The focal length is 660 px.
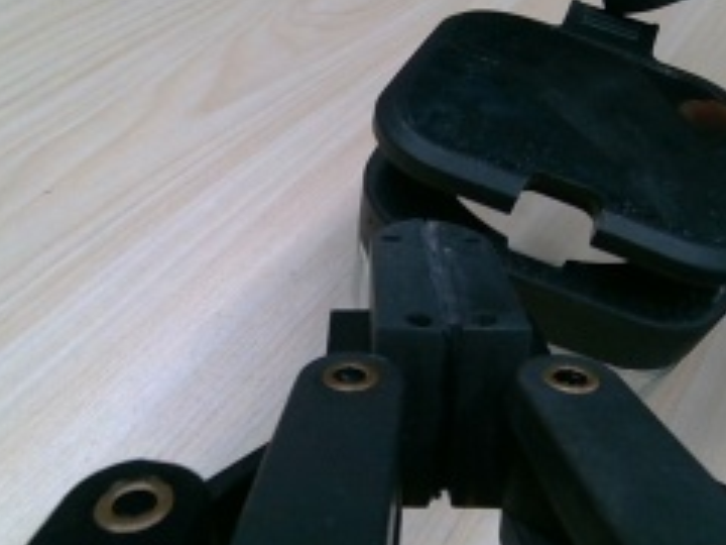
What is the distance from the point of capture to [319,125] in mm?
262

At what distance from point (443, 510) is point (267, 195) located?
0.12 meters

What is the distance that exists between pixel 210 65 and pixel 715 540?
0.27m

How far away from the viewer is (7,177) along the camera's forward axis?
0.747 feet

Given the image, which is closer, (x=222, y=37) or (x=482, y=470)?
(x=482, y=470)

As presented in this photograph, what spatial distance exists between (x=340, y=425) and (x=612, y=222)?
82mm

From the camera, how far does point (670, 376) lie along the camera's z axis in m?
0.20

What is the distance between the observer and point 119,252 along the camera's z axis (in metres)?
0.21

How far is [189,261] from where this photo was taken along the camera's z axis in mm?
213

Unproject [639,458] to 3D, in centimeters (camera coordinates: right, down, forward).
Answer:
(2.6, 1.8, 6.1)

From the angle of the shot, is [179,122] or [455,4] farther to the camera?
[455,4]

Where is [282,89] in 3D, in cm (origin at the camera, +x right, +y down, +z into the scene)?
(-3.3, -7.6, 27.4)

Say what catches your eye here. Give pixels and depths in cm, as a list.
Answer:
- lid (570,143): 13.8 cm

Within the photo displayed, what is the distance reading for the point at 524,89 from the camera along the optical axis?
0.15 m

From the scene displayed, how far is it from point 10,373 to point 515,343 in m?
0.15

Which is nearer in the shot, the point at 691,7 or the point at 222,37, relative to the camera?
the point at 222,37

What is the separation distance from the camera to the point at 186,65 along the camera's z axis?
0.28 m

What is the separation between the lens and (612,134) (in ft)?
0.47
